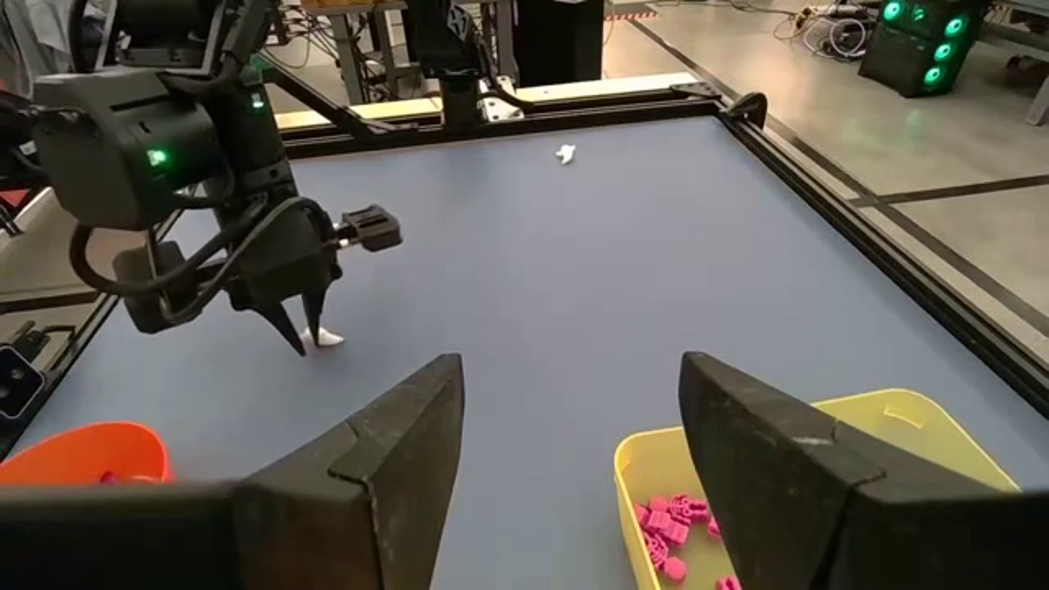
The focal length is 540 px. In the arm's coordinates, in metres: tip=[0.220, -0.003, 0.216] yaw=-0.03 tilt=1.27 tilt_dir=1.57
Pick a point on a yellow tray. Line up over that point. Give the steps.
Yellow tray: at (894, 415)
Spot straight below the gripper: below the image
Error right in the image ≈ 0.193 m
Error up in the image ≈ 0.126 m
Image right, in the arm's axes = (cos(yaw), sin(yaw)) = (cos(-0.03), sin(-0.03)) = (1.000, -0.030)
Image up, in the arm's axes = (-sin(yaw), cos(yaw)) = (0.030, 1.000)
Move = error right × image right + error up × image up = 0.193 × (1.000, -0.030) + 0.126 × (0.030, 1.000) = (0.197, 0.120) m
New position = tip + move = (0.220, -0.003) + (0.197, 0.120) = (0.417, 0.117) m
Length of the move = √(0.197² + 0.120²) = 0.231 m
Lined up to begin with (within 0.02 m)? 0.231 ≥ 0.02, so no
